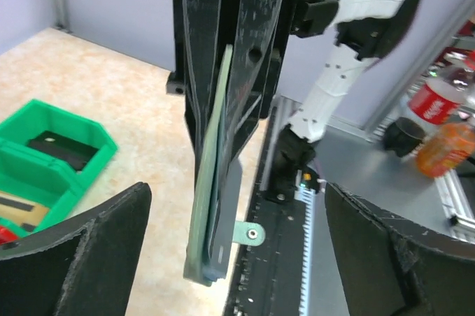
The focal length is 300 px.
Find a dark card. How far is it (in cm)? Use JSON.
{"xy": [62, 145], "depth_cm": 60.1}
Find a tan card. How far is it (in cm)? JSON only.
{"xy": [6, 203], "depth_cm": 50.3}
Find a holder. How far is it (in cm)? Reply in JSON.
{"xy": [205, 193], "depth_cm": 14.8}
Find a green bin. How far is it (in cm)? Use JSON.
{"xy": [101, 152], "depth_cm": 58.6}
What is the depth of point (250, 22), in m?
0.16
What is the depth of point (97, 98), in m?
0.75
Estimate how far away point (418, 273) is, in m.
0.07
